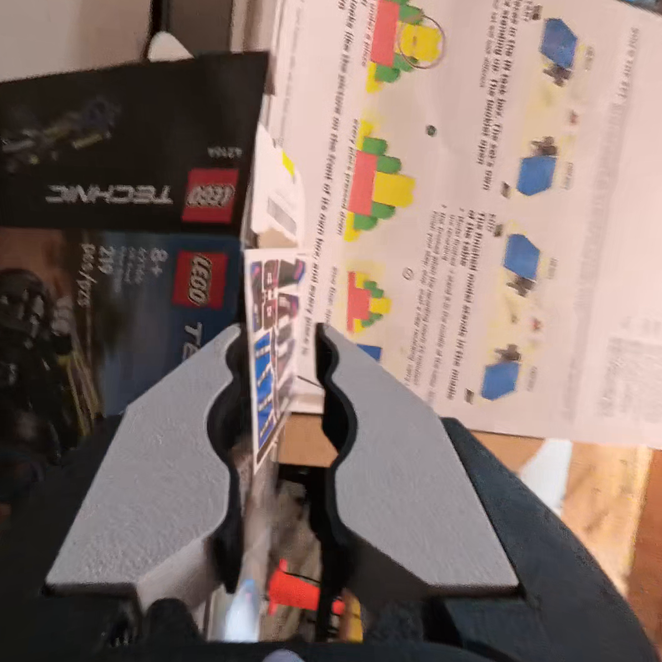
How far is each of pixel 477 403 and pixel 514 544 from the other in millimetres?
244

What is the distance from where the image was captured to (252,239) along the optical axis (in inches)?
6.45

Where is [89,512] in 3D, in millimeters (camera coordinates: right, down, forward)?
(-40, 30, 66)

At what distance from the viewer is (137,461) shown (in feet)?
0.25

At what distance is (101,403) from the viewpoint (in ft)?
0.53

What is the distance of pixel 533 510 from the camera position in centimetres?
7.6

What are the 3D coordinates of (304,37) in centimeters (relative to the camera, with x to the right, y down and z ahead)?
(-1.8, -15.8, 25.8)

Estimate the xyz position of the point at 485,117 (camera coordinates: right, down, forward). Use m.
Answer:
(0.091, -0.129, 0.301)

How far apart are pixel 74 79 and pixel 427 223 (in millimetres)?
201

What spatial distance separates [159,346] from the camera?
0.517 ft

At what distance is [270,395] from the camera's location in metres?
0.19

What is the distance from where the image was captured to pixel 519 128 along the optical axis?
0.31 m

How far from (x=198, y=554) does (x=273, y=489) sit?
16.3 centimetres

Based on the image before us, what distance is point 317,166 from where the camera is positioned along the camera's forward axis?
0.27 m

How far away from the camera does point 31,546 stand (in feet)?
0.20
